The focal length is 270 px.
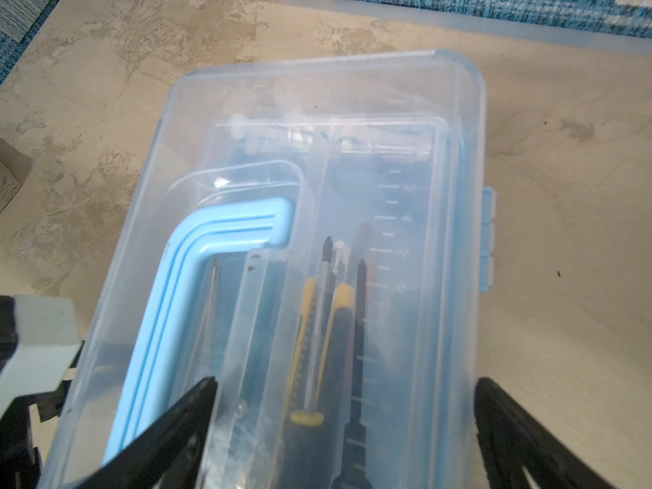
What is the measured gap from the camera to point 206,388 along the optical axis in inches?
3.57

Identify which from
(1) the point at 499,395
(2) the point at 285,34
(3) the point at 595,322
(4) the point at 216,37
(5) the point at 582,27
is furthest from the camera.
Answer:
(4) the point at 216,37

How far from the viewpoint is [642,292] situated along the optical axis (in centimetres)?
15.6

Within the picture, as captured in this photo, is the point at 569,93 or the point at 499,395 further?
the point at 569,93

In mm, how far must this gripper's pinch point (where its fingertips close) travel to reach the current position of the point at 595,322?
176

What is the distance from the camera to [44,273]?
32.4 centimetres

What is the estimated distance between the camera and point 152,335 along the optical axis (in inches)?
4.97

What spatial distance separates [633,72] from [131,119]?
0.487 metres

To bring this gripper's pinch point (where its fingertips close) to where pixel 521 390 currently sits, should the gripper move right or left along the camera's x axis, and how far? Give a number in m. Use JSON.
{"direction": "right", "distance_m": 0.117}

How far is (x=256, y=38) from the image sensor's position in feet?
1.034

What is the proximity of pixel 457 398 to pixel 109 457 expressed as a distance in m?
0.135

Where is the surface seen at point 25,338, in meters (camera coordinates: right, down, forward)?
(-0.126, 0.037, 0.127)

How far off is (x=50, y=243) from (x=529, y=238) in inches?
18.70

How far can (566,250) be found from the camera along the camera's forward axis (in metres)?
0.174

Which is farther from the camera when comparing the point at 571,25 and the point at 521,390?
the point at 571,25

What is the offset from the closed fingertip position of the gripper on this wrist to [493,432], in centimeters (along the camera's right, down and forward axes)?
(4.5, 0.4, -1.4)

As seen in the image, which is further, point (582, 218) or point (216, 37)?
point (216, 37)

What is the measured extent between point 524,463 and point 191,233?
139 mm

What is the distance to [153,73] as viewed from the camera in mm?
355

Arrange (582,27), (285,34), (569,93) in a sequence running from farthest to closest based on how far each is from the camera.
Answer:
(285,34), (582,27), (569,93)

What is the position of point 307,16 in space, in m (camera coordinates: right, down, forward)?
(-0.020, -0.233, 0.300)

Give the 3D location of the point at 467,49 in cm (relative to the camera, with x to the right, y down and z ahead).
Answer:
(12.6, -16.2, 23.3)

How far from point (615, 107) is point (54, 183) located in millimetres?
567

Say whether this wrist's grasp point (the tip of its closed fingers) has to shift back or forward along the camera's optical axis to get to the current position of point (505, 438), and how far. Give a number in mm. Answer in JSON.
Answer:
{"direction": "back", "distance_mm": 20}

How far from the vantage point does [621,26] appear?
211 mm

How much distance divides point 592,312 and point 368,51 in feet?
0.888

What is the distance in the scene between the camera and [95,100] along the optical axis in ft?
1.235
